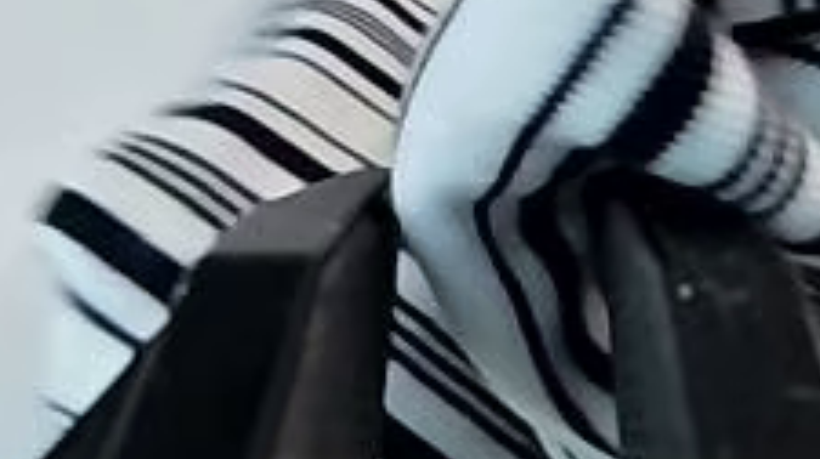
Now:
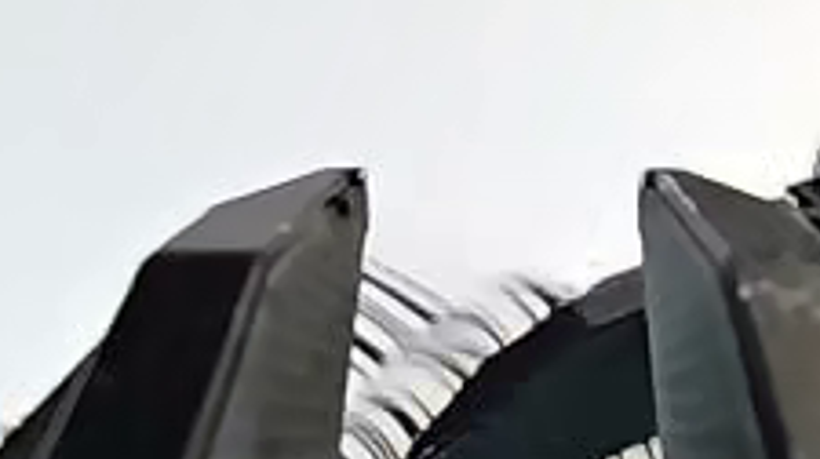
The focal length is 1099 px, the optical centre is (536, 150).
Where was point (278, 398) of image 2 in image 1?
on the gripper
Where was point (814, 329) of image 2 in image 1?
on the gripper
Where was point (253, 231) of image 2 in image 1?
on the gripper
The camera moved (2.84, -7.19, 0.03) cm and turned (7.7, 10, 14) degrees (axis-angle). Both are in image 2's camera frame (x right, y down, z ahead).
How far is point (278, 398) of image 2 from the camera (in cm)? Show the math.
Same point in image 1: it moves with the camera, so can't triangulate
Estimated depth ≈ 7.3 cm
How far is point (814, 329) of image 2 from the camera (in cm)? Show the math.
Same point in image 1: it moves with the camera, so can't triangulate
Estimated depth ≈ 7.1 cm
